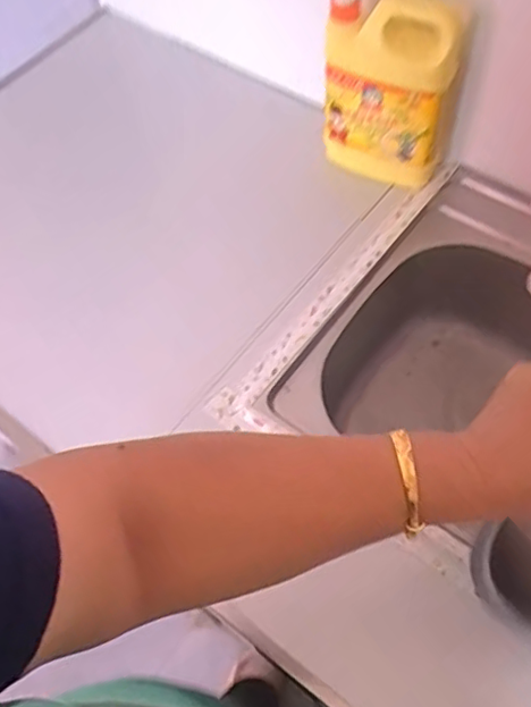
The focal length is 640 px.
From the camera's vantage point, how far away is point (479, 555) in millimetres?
425

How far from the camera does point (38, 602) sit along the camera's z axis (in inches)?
9.24

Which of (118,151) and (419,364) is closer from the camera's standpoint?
(419,364)

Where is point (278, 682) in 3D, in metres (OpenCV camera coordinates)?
(0.023, 0.562, 1.103)

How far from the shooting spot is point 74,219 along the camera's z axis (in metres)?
1.33

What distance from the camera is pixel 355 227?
0.81 meters

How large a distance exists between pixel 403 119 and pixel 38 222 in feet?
2.58

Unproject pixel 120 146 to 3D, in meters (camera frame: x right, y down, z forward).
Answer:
(-0.286, -0.409, 1.279)

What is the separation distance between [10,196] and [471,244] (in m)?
0.80

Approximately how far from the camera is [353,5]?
68.8 centimetres

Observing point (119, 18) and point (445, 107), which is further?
point (119, 18)

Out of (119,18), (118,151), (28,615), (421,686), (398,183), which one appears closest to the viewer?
(28,615)

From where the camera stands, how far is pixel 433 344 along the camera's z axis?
864mm

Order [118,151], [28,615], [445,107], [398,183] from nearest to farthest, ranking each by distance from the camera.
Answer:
[28,615] < [445,107] < [398,183] < [118,151]

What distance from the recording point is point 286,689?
1096 millimetres

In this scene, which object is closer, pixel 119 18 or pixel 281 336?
pixel 281 336

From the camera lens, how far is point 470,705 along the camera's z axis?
63.8cm

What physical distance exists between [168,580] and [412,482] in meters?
0.13

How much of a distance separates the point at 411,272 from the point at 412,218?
66 mm

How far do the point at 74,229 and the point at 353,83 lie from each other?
0.80 m

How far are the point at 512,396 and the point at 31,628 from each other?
263mm

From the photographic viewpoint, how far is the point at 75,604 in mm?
279

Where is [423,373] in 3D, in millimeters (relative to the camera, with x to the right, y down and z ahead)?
(214, 28, 866)
